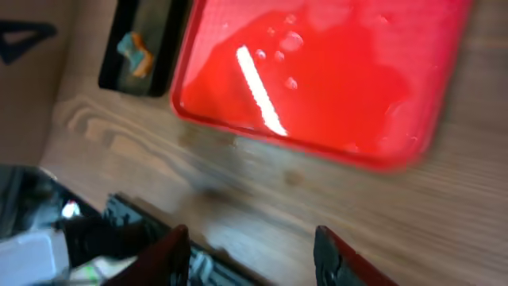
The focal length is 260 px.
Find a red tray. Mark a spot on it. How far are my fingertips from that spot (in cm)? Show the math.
Where the fingertips would meet: pixel (251, 236), depth ≈ 9.5 cm
Red tray: pixel (317, 71), depth ≈ 35.8 cm
Forward = object depth - fingertip depth = 35.8 - 9.5 = 26.3 cm
Right of the fingertips ≈ 9.2 cm
Down from the fingertips ≈ -13.2 cm
Distance = √(forward² + right² + down²) = √(26.3² + 9.2² + (-13.2)²) = 30.8 cm
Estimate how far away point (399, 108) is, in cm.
30.2
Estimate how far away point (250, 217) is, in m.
0.385
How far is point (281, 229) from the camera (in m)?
0.358
